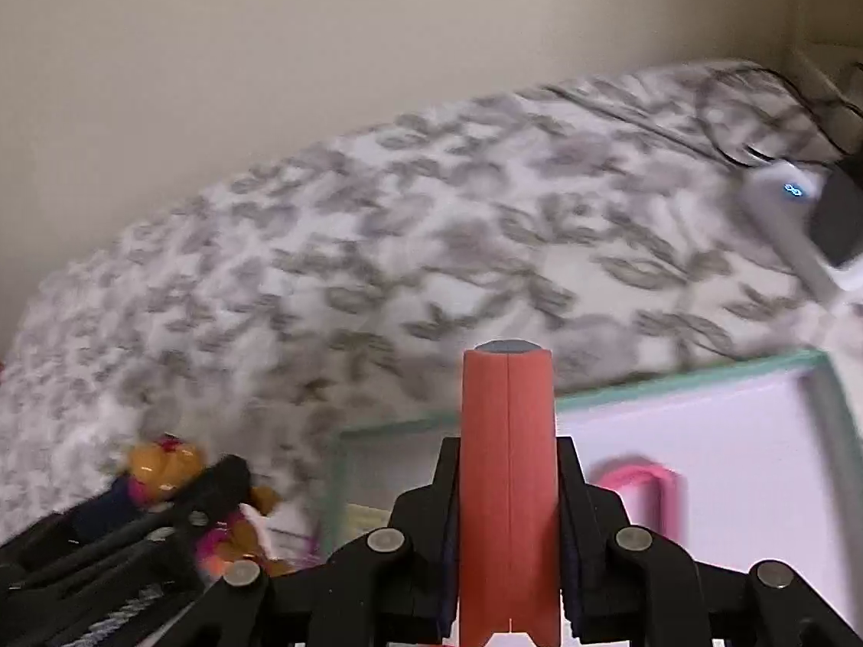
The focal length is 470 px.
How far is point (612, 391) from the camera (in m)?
0.237
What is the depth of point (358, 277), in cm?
35.4
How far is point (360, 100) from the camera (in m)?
0.453
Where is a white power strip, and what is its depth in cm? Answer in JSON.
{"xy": [793, 217], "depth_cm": 26.7}
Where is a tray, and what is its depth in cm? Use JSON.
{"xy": [837, 410], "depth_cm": 20.9}
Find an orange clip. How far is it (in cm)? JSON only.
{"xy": [506, 479], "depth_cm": 9.4}
